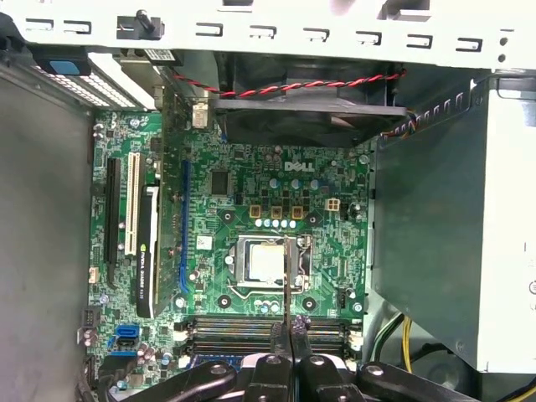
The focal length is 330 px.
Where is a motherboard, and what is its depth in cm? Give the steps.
Position in the image: (202, 217)
Endpoints: (91, 239), (364, 257)
Apparent size = sqrt((364 - 91)**2 + (257 - 239)**2) = 274 px
Physical size ~ 24.1 cm
Distance from the camera = focal length * physical size / apparent size = 330 * 24.1 / 274 = 29.0 cm
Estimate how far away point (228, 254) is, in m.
0.291
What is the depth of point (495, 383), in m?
0.275
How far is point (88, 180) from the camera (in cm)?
28.7
